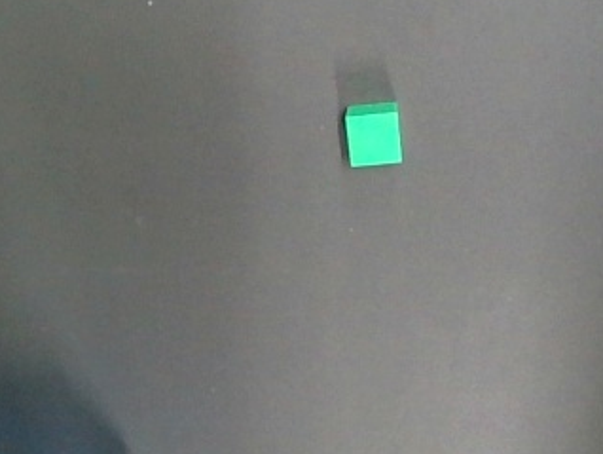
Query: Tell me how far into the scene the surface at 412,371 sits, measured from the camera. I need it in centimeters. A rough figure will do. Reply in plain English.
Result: Relative to the camera, the surface at 412,371 sits at a depth of 60 centimeters.
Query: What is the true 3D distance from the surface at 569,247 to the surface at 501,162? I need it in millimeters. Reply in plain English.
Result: As the crow flies, the surface at 569,247 to the surface at 501,162 is 87 millimeters.
